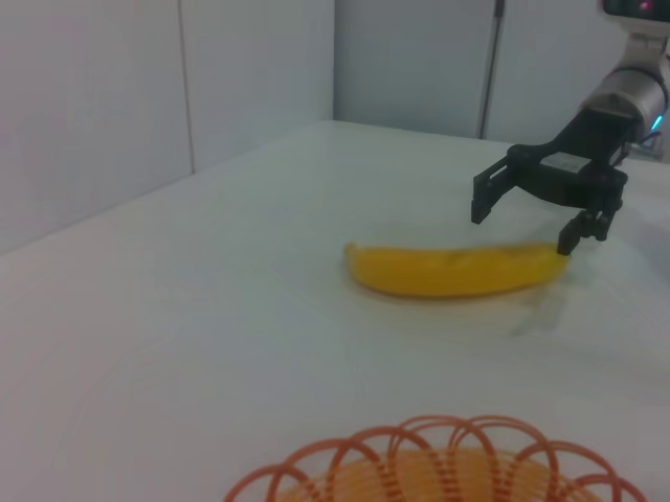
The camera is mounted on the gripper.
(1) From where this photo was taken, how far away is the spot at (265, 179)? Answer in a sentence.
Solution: Relative to the camera, the spot at (265, 179) sits at a depth of 31 inches.
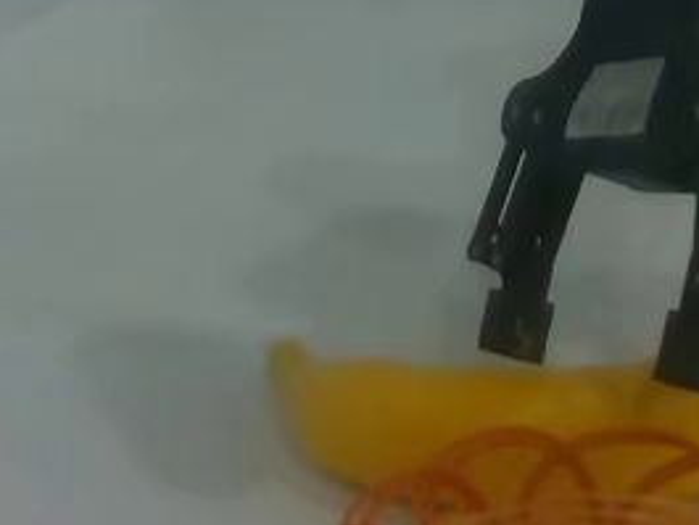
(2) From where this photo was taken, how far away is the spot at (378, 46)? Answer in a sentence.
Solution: Relative to the camera, the spot at (378, 46) sits at a depth of 33 inches.
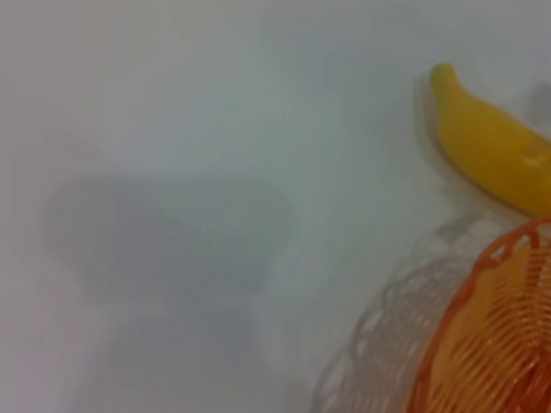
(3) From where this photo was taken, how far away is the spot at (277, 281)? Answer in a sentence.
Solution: Relative to the camera, the spot at (277, 281) sits at a depth of 10 inches.
